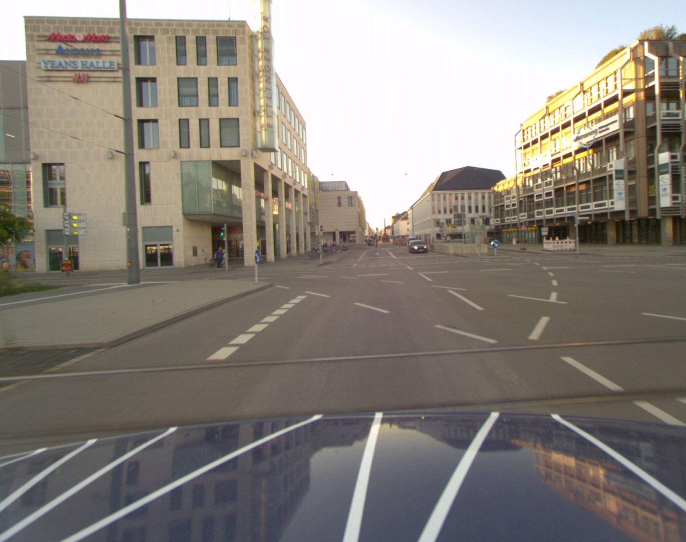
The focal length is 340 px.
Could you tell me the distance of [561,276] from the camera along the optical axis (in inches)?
494

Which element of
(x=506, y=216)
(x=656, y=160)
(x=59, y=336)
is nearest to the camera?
(x=59, y=336)

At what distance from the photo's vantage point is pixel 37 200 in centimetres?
3061

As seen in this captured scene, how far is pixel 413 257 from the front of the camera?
100 feet

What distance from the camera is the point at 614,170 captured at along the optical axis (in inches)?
1286

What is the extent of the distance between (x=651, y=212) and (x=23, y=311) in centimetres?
4476

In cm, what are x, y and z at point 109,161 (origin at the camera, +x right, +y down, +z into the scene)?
(-1906, -920, 3011)

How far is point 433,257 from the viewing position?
27.6 metres

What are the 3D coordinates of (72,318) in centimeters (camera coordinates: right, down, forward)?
(-578, 97, 828)

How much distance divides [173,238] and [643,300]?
32678mm

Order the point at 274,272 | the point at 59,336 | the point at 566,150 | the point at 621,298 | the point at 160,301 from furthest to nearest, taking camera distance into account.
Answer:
the point at 566,150, the point at 274,272, the point at 160,301, the point at 621,298, the point at 59,336

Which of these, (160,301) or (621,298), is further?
(160,301)

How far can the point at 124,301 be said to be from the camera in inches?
426

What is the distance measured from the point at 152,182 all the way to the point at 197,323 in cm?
2711

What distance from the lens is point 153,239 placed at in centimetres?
3076

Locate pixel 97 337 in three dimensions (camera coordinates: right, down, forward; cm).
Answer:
(-422, 112, 666)

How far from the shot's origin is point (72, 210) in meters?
30.6

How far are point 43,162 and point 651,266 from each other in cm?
4267

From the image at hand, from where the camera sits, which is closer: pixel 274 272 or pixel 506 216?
pixel 274 272

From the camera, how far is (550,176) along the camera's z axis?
4787 centimetres

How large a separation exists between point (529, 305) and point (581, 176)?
4242 cm

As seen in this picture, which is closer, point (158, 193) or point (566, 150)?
point (158, 193)

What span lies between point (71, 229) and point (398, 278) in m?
25.1
